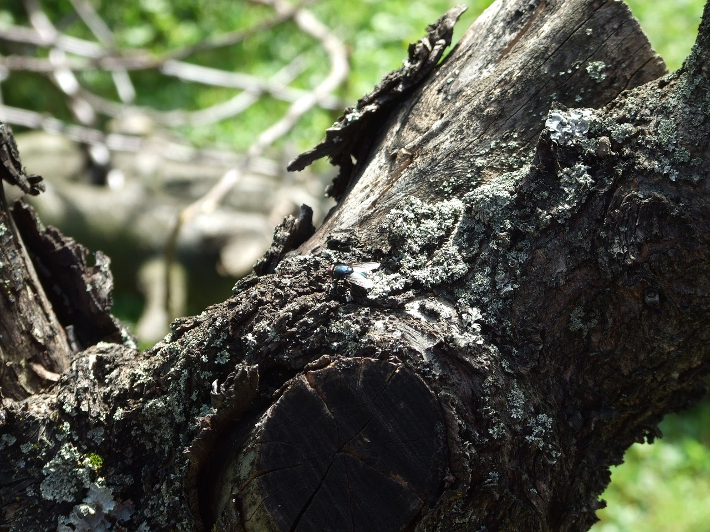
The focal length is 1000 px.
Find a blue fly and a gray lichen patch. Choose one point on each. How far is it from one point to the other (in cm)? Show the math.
Blue fly: pixel (354, 273), depth ≈ 22.7 cm
Gray lichen patch: pixel (425, 241), depth ≈ 23.2 cm
Offset across the image ≈ 1.8 cm
Depth offset = 23.2 - 22.7 = 0.5 cm
Total distance = √(offset across the image² + depth offset²) = √(1.8² + 0.5²) = 1.9 cm
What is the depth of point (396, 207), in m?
0.239
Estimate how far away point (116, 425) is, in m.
0.232
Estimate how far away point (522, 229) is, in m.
0.226
